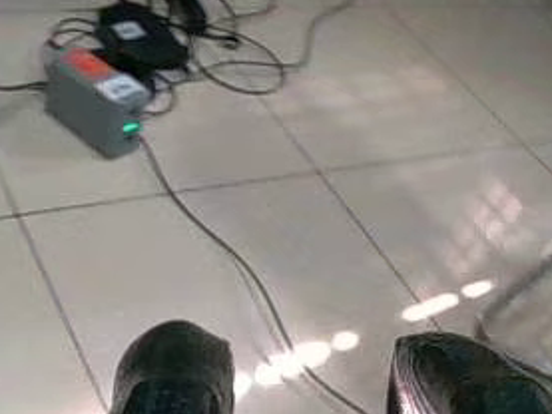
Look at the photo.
**Question:** Along the viewing direction, how far away is the surface at column 32, row 357?
**Answer:** 0.95 meters.

**Question:** At what distance from the camera does the surface at column 22, row 136 appear?
**Answer:** 1.23 meters.

**Question:** What's the z-distance of the surface at column 293, row 373 from the camera?
**Answer:** 1.04 meters.

